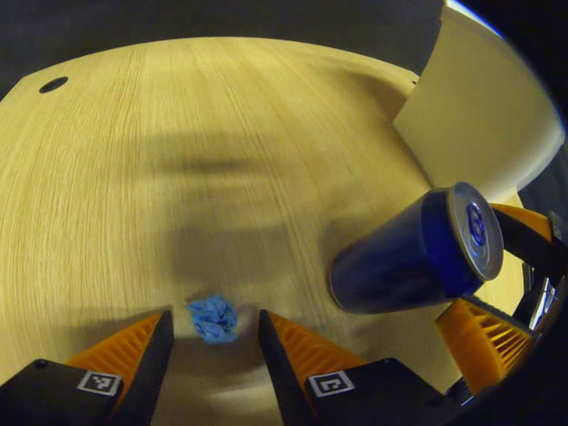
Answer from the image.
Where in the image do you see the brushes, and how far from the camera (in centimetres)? not found
How far back from the lens is the point at column 229, row 390? Answer in centimetres. 11.2
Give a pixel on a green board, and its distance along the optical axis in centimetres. not visible
Find the wooden desktop and give the pixel. column 94, row 203
